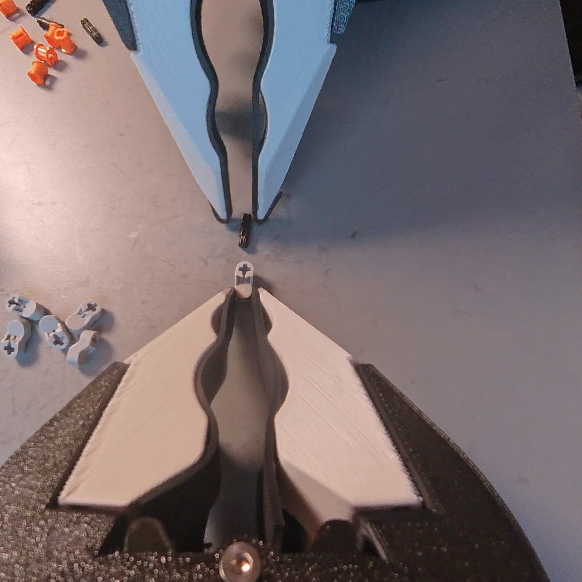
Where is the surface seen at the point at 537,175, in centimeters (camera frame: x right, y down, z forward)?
(10.6, -4.9, 18.3)

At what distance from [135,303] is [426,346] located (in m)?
0.122

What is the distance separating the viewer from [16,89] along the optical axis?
184mm

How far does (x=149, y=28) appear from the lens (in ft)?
0.389

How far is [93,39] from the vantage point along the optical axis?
195mm

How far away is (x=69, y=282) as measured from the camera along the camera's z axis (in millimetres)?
152

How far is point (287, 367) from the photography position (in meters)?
0.094

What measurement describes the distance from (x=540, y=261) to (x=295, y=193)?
10.6 cm

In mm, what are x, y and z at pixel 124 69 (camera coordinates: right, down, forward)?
(-87, -112, 192)

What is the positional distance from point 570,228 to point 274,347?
0.483ft

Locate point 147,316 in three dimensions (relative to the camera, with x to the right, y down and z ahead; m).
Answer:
(-0.062, 0.012, 0.149)

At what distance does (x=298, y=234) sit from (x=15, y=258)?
0.419 ft

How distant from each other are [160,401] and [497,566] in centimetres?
6.8

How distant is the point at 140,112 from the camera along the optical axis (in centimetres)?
18.4

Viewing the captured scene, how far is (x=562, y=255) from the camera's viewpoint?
17.0 cm

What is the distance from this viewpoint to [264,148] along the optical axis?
0.462 feet

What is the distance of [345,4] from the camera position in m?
0.124
